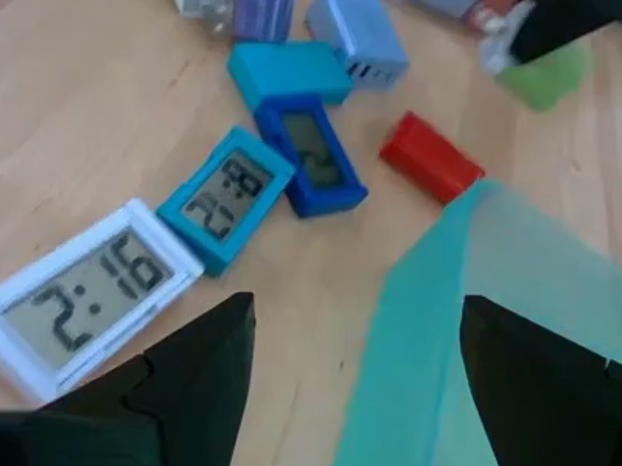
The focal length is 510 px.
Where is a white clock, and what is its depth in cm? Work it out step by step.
Pixel: (80, 303)
Edge pixels: (51, 253), (122, 345)
Apparent span = sqrt((122 - 51)**2 + (345 - 253)**2) = 116 px
Physical span ~ 3.6 cm
Depth = focal length * physical span / apparent span = 510 * 3.6 / 116 = 15.8 cm
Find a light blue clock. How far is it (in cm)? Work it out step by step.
Pixel: (224, 199)
Edge pixels: (196, 170), (257, 228)
Apparent span = sqrt((257 - 196)**2 + (228 - 170)**2) = 84 px
Physical span ~ 3.5 cm
Depth = focal length * physical span / apparent span = 510 * 3.5 / 84 = 21.2 cm
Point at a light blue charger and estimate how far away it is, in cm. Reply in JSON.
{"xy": [355, 33], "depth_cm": 29.0}
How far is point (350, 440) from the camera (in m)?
0.19
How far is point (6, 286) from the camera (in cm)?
14.2
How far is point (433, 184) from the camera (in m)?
0.29
